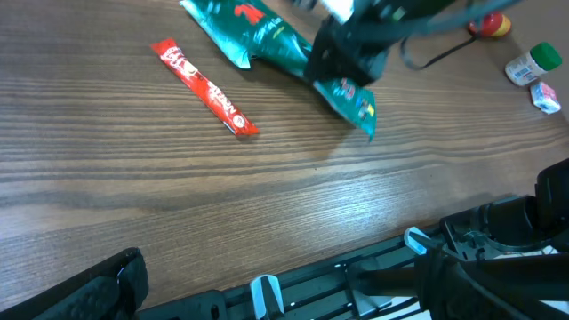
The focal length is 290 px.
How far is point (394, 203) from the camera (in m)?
0.39
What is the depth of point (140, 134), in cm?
29.7
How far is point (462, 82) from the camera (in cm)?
59.5
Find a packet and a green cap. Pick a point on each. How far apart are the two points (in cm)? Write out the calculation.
Packet: pixel (206, 90), depth: about 33.1 cm
Green cap: pixel (546, 56), depth: about 62.3 cm
Offset across the image: about 67.5 cm
Depth offset = 62.3 - 33.1 = 29.2 cm
Distance = sqrt(offset across the image^2 + depth offset^2) = sqrt(67.5^2 + 29.2^2) = 73.5 cm
